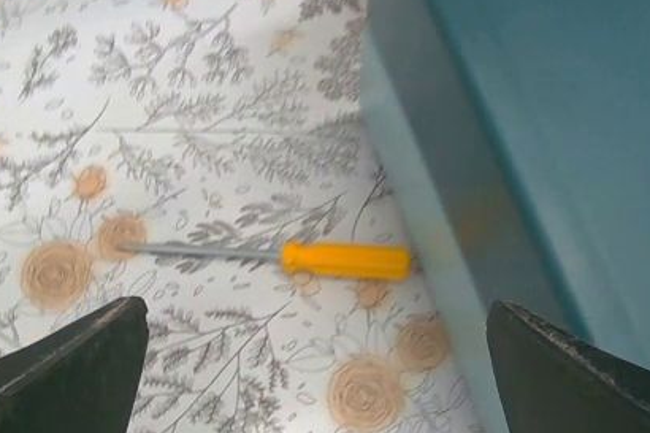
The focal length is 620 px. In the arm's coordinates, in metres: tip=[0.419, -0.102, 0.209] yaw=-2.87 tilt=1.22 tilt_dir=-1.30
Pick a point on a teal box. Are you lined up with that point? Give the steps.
Teal box: at (604, 42)
Where the gripper would land if it went straight down: (318, 391)
Gap right in the picture ≈ 0.092 m
Gap up in the picture ≈ 0.094 m
Picture right, in the arm's axes = (cos(yaw), sin(yaw)) = (cos(-2.87), sin(-2.87)) = (-0.963, -0.268)
Picture up, in the arm's axes = (-sin(yaw), cos(yaw)) = (0.268, -0.963)
Move = gap right · picture right + gap up · picture up = 0.092 · (-0.963, -0.268) + 0.094 · (0.268, -0.963) = (-0.063, -0.115) m
New position = tip + move = (0.419, -0.102) + (-0.063, -0.115) = (0.356, -0.217) m
Length of the move = √((-0.063)² + (-0.115)²) = 0.131 m
Lined up (within 0.02 m)? 0.131 ≥ 0.02, so no
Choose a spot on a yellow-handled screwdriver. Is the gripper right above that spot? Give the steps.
Yellow-handled screwdriver: at (336, 260)
Where the gripper would land if it went straight down: (318, 391)
Gap right in the picture ≈ 0.009 m
Gap up in the picture ≈ 0.065 m
Picture right, in the arm's axes = (cos(yaw), sin(yaw)) = (cos(-2.87), sin(-2.87)) = (-0.963, -0.268)
Picture up, in the arm's axes = (-sin(yaw), cos(yaw)) = (0.268, -0.963)
Move = gap right · picture right + gap up · picture up = 0.009 · (-0.963, -0.268) + 0.065 · (0.268, -0.963) = (0.009, -0.065) m
New position = tip + move = (0.419, -0.102) + (0.009, -0.065) = (0.428, -0.167) m
Length of the move = √(0.009² + (-0.065)²) = 0.066 m
Lined up (within 0.02 m)? 0.066 ≥ 0.02, so no
